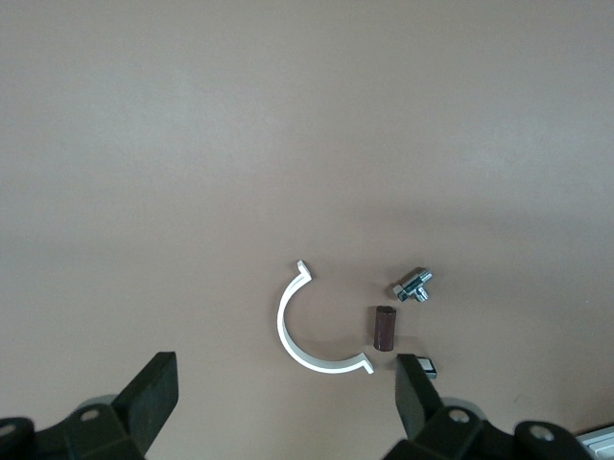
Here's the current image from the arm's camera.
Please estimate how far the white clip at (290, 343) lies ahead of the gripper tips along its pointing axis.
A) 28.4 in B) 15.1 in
B
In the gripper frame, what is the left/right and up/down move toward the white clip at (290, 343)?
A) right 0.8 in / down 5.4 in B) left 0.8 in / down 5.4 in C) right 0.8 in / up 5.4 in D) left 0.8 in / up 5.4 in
B
